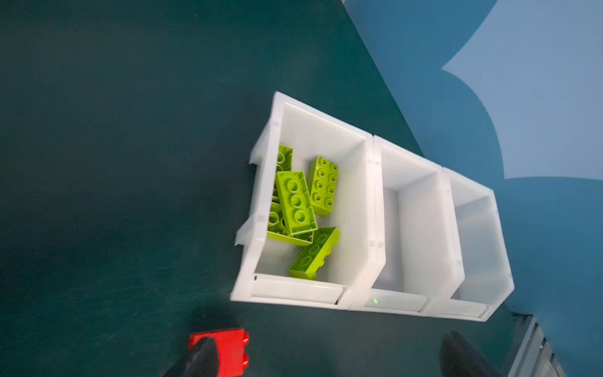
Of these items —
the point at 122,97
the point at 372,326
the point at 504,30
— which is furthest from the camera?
the point at 504,30

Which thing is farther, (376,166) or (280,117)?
(376,166)

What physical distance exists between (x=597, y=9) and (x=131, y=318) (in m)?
0.591

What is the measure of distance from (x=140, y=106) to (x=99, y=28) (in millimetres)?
88

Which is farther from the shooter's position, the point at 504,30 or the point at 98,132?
the point at 504,30

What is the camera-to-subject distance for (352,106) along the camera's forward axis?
0.419 metres

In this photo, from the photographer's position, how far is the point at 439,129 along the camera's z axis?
0.475 m

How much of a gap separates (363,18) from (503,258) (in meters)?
0.475

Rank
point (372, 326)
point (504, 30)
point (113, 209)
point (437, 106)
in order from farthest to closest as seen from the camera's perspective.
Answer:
1. point (437, 106)
2. point (504, 30)
3. point (372, 326)
4. point (113, 209)

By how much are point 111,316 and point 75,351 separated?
27 millimetres

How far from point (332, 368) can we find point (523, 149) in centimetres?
41.6

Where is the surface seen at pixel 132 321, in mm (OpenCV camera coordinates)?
(-133, 99, 222)

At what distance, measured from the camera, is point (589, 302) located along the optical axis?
0.381 meters

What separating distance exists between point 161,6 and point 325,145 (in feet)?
0.811

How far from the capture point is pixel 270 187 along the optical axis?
0.223 m

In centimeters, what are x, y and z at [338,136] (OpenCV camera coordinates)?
(4.3, -5.3, 29.0)

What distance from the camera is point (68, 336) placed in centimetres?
20.5

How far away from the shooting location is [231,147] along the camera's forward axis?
0.306 metres

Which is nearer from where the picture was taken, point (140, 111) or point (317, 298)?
point (317, 298)

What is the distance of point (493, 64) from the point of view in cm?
38.8

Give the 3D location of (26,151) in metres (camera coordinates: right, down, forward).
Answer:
(-0.217, -0.028, 0.232)

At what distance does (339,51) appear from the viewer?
0.448 meters

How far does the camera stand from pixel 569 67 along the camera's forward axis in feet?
1.073
